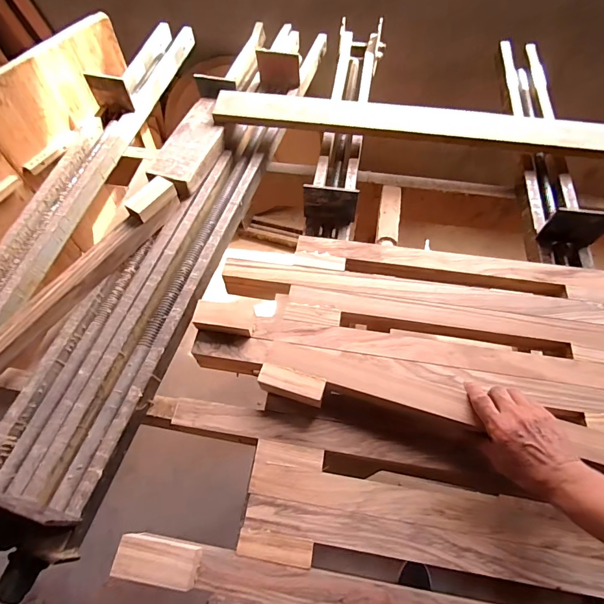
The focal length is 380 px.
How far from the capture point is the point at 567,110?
1661 mm

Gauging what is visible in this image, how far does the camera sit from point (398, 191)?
3.197 ft

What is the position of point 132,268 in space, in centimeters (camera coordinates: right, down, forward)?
(-36.9, -7.3, 81.9)

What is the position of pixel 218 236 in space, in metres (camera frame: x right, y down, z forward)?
(-0.185, -0.145, 0.837)

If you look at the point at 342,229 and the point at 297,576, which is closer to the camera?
the point at 297,576

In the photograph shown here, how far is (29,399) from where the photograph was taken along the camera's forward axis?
0.677 metres

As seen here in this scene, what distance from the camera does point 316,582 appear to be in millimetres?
488

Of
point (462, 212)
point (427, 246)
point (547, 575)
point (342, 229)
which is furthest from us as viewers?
point (427, 246)

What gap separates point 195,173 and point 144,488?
1174 mm

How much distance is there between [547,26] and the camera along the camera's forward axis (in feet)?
4.750

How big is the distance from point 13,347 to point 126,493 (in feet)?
3.090

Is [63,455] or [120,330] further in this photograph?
[120,330]

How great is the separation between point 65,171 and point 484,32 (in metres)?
1.606

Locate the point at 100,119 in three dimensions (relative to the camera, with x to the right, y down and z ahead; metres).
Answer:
(-0.577, -0.522, 1.079)

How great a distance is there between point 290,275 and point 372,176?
46.4 centimetres

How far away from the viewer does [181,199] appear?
881 mm

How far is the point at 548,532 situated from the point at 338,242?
563 mm

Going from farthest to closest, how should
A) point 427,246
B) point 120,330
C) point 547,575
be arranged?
point 427,246 > point 120,330 > point 547,575

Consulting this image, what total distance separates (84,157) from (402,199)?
86.3 cm

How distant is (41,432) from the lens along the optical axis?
0.653m

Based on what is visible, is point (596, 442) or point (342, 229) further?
point (342, 229)

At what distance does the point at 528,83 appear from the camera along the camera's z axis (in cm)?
114.0

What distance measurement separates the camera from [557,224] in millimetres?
776
